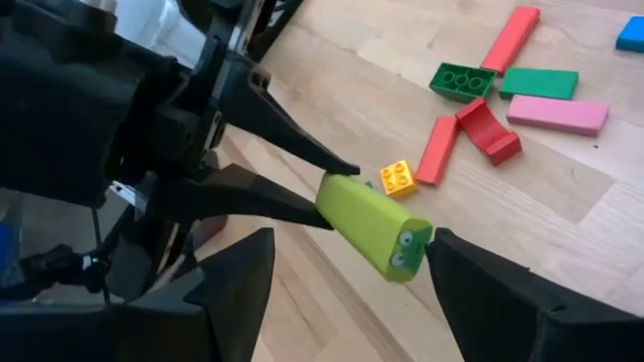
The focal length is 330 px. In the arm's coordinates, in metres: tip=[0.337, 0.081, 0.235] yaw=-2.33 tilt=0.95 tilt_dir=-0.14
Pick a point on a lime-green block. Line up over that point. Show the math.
Lime-green block: at (387, 234)
Where the gripper would land: (384, 246)
Gap right in the image ≈ 0.002 m
Gap up in the image ≈ 0.004 m
Image right, in the arm's axes = (cos(yaw), sin(yaw)) = (cos(-2.33), sin(-2.33)) = (-0.688, -0.725)
Image up, in the arm's axes = (-sin(yaw), cos(yaw)) = (0.725, -0.688)
Move = gap right × image right + gap up × image up = 0.002 × (-0.688, -0.725) + 0.004 × (0.725, -0.688) = (0.002, -0.004) m
Goal = tip + move = (0.337, 0.081) + (0.002, -0.004) = (0.339, 0.077) m
Distance to move = √(0.002² + (-0.004)²) = 0.004 m
Lined up before moving (within 0.02 m)? 0.004 < 0.02, so yes
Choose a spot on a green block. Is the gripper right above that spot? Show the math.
Green block: at (548, 83)
Where the gripper would land: (384, 246)
Gap right in the image ≈ 0.067 m
Gap up in the image ≈ 0.177 m
Image right, in the arm's axes = (cos(yaw), sin(yaw)) = (cos(-2.33), sin(-2.33)) = (-0.688, -0.725)
Image up, in the arm's axes = (-sin(yaw), cos(yaw)) = (0.725, -0.688)
Move = gap right × image right + gap up × image up = 0.067 × (-0.688, -0.725) + 0.177 × (0.725, -0.688) = (0.082, -0.170) m
Goal = tip + move = (0.337, 0.081) + (0.082, -0.170) = (0.419, -0.089) m
Distance to move = √(0.082² + (-0.170)²) = 0.189 m
Lined up (within 0.02 m)? 0.189 ≥ 0.02, so no
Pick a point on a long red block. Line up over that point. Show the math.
Long red block: at (524, 16)
Where the gripper would land: (384, 246)
Gap right in the image ≈ 0.064 m
Gap up in the image ≈ 0.265 m
Image right, in the arm's axes = (cos(yaw), sin(yaw)) = (cos(-2.33), sin(-2.33)) = (-0.688, -0.725)
Image up, in the arm's axes = (-sin(yaw), cos(yaw)) = (0.725, -0.688)
Move = gap right × image right + gap up × image up = 0.064 × (-0.688, -0.725) + 0.265 × (0.725, -0.688) = (0.148, -0.229) m
Goal = tip + move = (0.337, 0.081) + (0.148, -0.229) = (0.485, -0.148) m
Distance to move = √(0.148² + (-0.229)²) = 0.273 m
Lined up before moving (within 0.02 m)? 0.273 ≥ 0.02, so no
